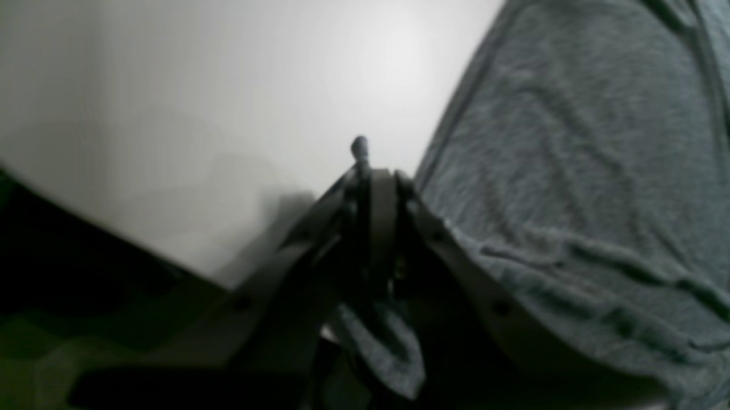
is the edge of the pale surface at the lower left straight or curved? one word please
straight
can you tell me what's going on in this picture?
a dark gripper is up close to a rumpled piece of grey cloth lying on a pale, smooth surface.
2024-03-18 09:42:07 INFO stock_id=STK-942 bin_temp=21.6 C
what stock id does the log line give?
STK-942
Is the point at column 570, row 171 nearer the camera than the table at column 228, row 85, or is it the reverse?
the table
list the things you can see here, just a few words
grey cloth, pale surface, dark gripper
